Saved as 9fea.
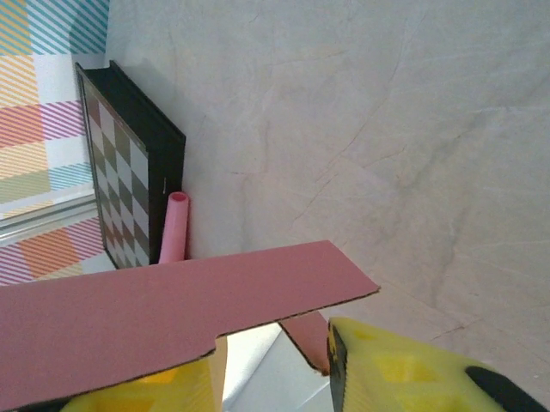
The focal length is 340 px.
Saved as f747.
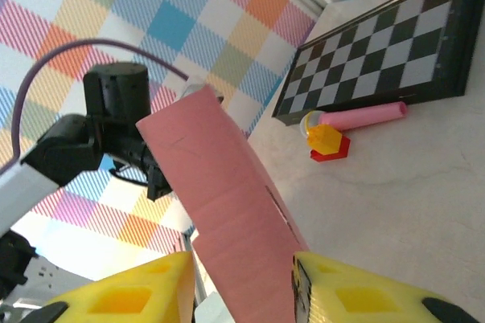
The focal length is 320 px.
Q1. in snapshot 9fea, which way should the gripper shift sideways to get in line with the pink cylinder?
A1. Left.

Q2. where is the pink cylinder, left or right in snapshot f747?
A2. Right.

